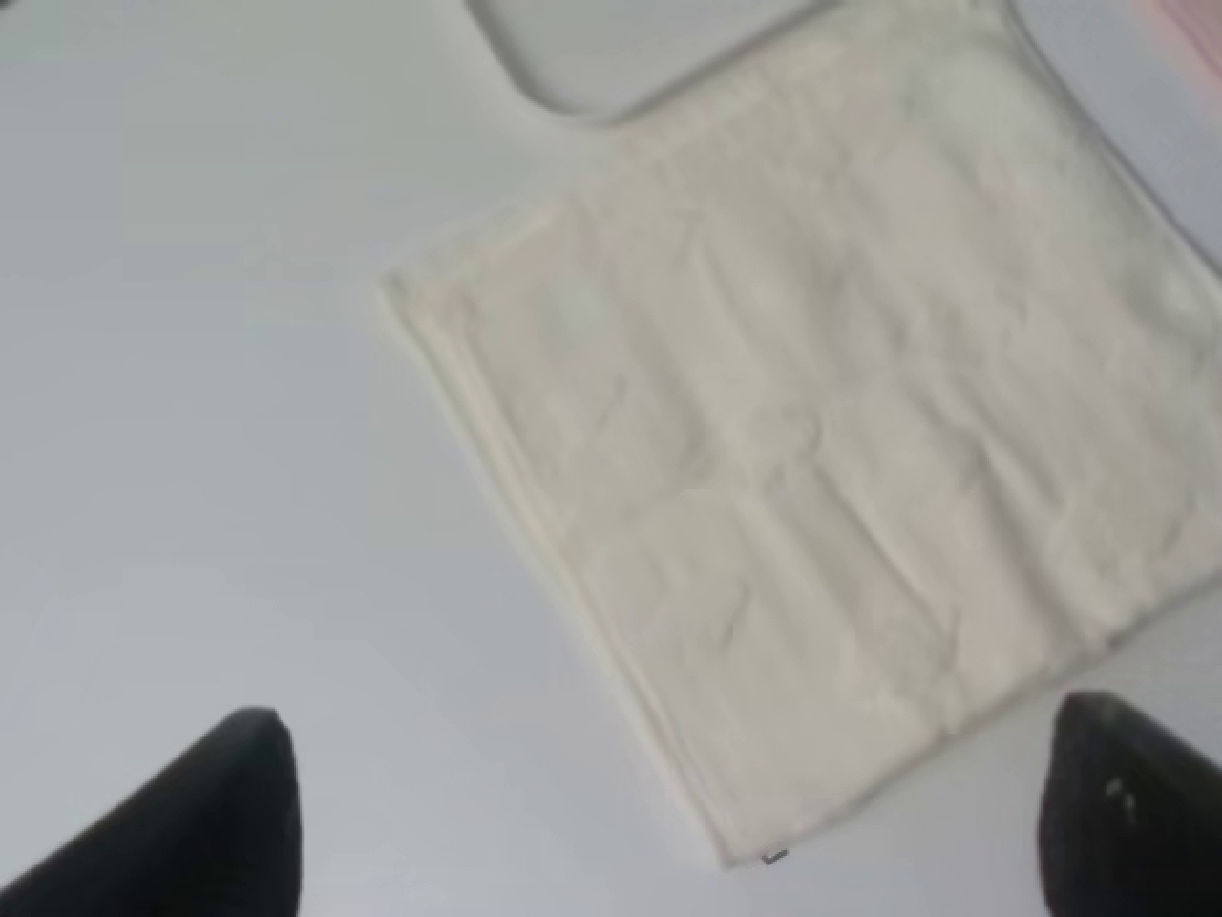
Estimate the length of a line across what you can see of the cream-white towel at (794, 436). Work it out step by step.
Real span: about 25.1 cm
Edges: (554, 582), (1158, 215)
Span in pixels = sqrt((1158 - 554)^2 + (582 - 215)^2) = 707 px
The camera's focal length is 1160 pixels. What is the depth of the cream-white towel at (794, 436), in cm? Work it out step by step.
Distance from the camera = focal length * real span / span in pixels = 1160 * 25.1 / 707 = 41.2 cm
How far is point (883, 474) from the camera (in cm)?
40.7
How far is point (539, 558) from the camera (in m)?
0.42
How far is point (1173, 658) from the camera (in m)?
0.38
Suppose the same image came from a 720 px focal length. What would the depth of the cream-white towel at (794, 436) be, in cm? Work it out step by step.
Distance from the camera = focal length * real span / span in pixels = 720 * 25.1 / 707 = 25.6 cm
